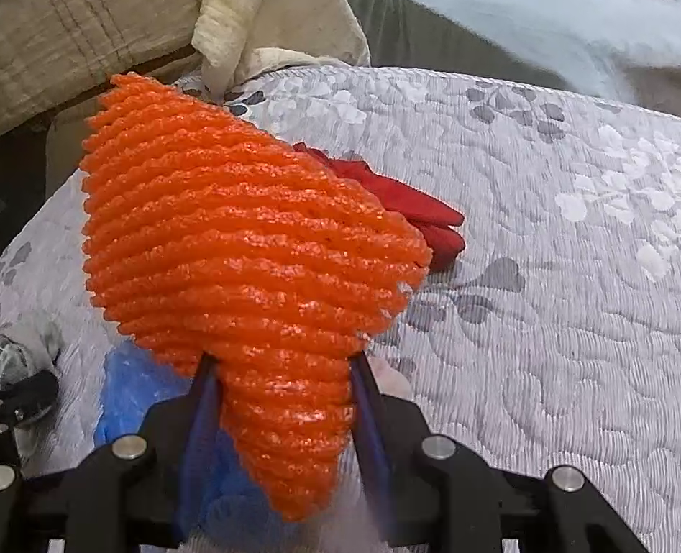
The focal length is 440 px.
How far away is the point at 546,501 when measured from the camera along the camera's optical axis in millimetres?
67

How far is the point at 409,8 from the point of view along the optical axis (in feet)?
2.556

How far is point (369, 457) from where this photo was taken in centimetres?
8.4

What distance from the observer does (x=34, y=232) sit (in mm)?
300

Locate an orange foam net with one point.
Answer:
(238, 246)

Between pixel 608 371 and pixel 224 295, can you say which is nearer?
pixel 224 295

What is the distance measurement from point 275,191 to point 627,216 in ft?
0.781

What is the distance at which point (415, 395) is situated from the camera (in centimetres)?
19.0

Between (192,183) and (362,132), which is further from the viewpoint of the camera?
(362,132)

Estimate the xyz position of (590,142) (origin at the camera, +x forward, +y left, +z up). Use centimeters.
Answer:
(28.6, -19.3, 9.8)

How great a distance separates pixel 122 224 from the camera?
124 mm

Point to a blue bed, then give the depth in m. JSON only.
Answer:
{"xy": [570, 17], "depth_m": 0.553}

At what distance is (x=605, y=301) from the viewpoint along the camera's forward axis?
205mm

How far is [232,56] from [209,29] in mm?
34

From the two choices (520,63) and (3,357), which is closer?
(3,357)

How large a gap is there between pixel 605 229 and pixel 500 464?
0.158 metres

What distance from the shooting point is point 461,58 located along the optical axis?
0.679 m

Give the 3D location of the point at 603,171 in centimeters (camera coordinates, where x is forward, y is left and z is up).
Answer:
(26.4, -18.7, 7.0)

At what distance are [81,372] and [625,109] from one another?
453 millimetres
